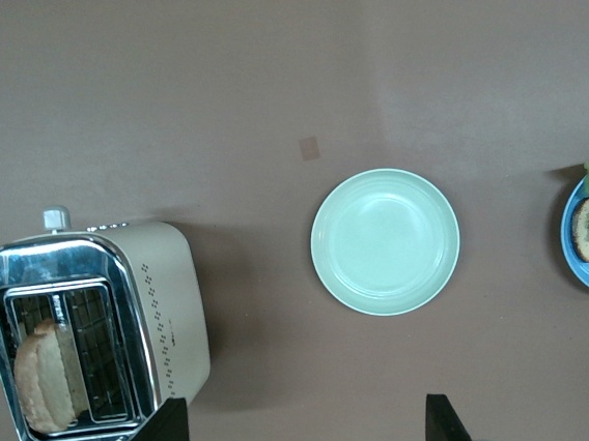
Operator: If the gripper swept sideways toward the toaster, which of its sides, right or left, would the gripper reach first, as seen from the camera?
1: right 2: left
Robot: 1
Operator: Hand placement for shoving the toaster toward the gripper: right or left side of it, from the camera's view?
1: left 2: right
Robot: 1
